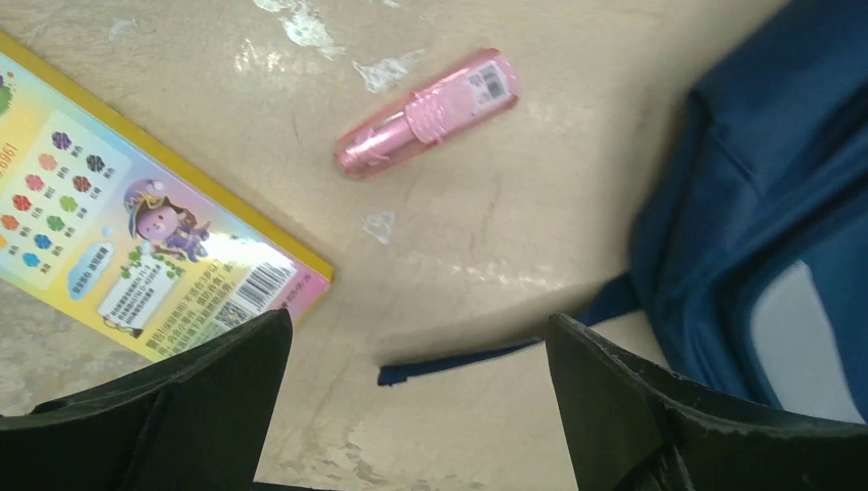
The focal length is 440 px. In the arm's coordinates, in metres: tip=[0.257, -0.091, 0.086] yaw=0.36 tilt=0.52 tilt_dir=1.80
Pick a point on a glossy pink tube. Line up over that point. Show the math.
Glossy pink tube: at (425, 113)
Spot straight below the gripper: (412, 245)
Error right in the picture ≈ 0.006 m
Error up in the picture ≈ 0.065 m
Picture right, in the arm's axes = (cos(yaw), sin(yaw)) = (cos(0.36), sin(0.36)) = (0.936, 0.352)
Picture up, in the arm's axes = (-sin(yaw), cos(yaw)) = (-0.352, 0.936)
Move = error right · picture right + error up · picture up = 0.006 · (0.936, 0.352) + 0.065 · (-0.352, 0.936) = (-0.017, 0.063) m
Target = tip + move = (0.257, -0.091) + (-0.017, 0.063) = (0.240, -0.028) m
Length of the move = √((-0.017)² + 0.063²) = 0.065 m
Lined up to begin with (within 0.02 m)? 0.065 ≥ 0.02, so no
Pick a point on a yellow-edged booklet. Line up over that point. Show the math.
Yellow-edged booklet: at (133, 235)
Spot straight below the gripper: (412, 245)
Error right in the picture ≈ -0.121 m
Error up in the picture ≈ 0.013 m
Picture right, in the arm's axes = (cos(yaw), sin(yaw)) = (cos(0.36), sin(0.36)) = (0.936, 0.352)
Picture up, in the arm's axes = (-sin(yaw), cos(yaw)) = (-0.352, 0.936)
Move = error right · picture right + error up · picture up = -0.121 · (0.936, 0.352) + 0.013 · (-0.352, 0.936) = (-0.118, -0.030) m
Target = tip + move = (0.257, -0.091) + (-0.118, -0.030) = (0.139, -0.121) m
Length of the move = √((-0.118)² + (-0.030)²) = 0.122 m
Lined up to begin with (within 0.02 m)? 0.122 ≥ 0.02, so no
